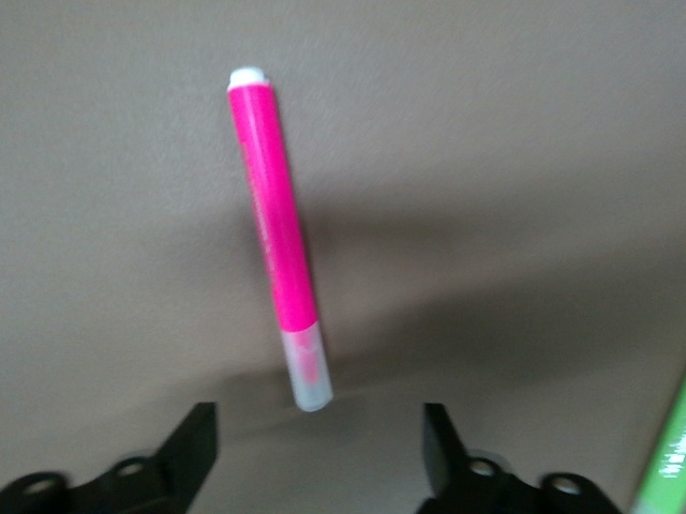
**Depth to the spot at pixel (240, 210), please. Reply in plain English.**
It's about 0.164 meters away.

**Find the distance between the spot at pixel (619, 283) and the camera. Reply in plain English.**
0.177 meters.

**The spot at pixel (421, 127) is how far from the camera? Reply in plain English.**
Roughly 0.159 meters.

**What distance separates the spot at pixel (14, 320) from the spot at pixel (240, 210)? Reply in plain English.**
Just about 0.105 meters.

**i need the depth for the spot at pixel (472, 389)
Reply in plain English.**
About 0.186 meters from the camera.

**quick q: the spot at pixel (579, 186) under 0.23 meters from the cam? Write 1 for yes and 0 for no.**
1

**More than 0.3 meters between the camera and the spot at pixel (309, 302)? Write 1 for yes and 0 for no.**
0

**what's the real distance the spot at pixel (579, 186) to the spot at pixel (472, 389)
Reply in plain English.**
Roughly 0.097 meters.

